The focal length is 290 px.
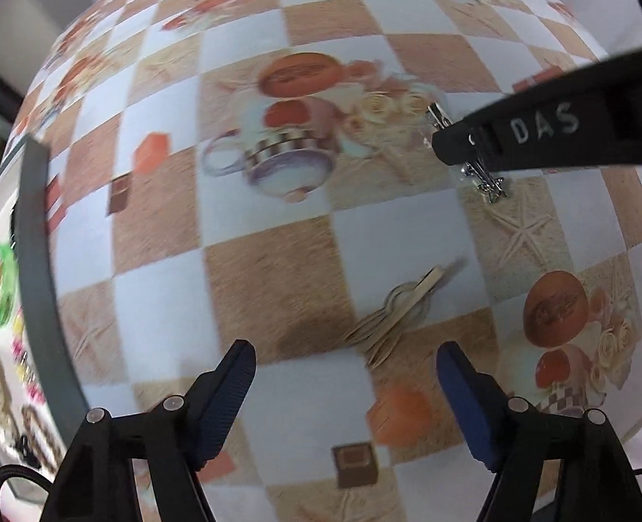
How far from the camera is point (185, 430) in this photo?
0.064 metres

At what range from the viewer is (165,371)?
5.14 inches

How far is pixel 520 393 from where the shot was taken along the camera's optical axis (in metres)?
0.114

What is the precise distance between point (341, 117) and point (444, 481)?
7.84 inches

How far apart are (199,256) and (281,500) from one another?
13.2 centimetres

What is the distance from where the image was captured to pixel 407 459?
0.113 meters

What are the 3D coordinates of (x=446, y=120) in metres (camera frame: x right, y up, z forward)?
(0.070, 0.080, 0.142)

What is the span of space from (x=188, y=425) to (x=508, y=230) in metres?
0.160

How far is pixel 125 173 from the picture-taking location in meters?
0.153

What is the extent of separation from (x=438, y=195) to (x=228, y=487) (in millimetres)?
188

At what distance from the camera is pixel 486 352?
0.396 feet

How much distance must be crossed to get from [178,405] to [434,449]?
115mm

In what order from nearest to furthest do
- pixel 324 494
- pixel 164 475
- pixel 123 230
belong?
pixel 164 475 < pixel 324 494 < pixel 123 230

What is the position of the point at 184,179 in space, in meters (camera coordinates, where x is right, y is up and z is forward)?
(-0.077, 0.045, 0.147)

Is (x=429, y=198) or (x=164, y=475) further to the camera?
(x=429, y=198)

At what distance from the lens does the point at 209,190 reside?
5.69 inches

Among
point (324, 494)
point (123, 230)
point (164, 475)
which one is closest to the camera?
point (164, 475)

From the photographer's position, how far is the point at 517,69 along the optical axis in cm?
14.9

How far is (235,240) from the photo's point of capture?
0.139m

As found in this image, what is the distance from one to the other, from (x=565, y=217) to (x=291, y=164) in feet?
0.527

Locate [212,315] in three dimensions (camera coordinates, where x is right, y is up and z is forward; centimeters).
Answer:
(-5.2, -2.6, 13.3)

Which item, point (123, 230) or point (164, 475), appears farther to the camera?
point (123, 230)
